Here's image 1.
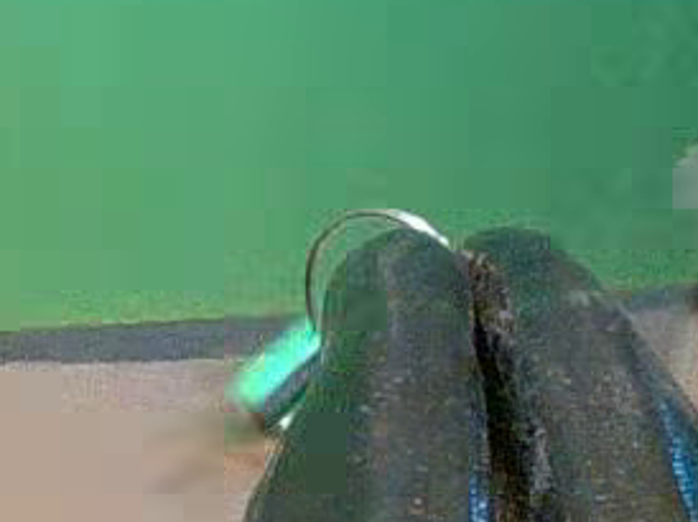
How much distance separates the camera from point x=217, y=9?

45.6 cm

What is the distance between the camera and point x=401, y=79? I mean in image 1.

49.6 cm

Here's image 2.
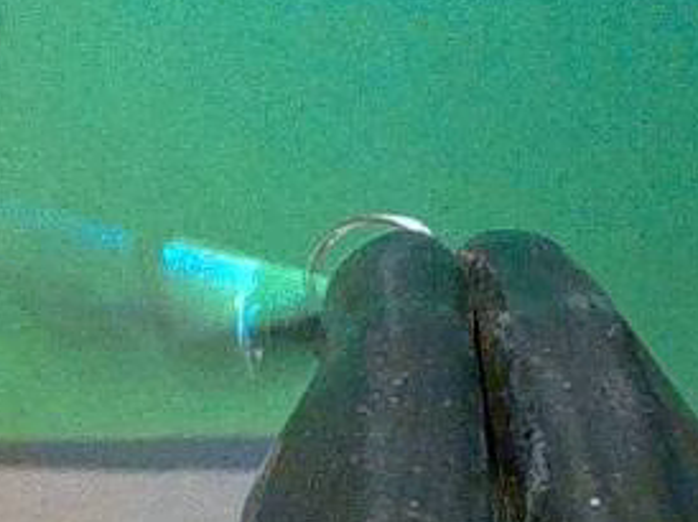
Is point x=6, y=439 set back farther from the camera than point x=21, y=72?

yes

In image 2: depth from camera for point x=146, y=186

45.8 cm

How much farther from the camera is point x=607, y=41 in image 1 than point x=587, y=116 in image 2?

7.7 cm

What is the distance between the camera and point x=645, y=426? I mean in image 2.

6.6 cm

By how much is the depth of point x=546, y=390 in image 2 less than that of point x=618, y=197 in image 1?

49.4 cm

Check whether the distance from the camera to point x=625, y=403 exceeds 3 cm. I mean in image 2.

yes

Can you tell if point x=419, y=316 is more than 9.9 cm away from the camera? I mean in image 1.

no

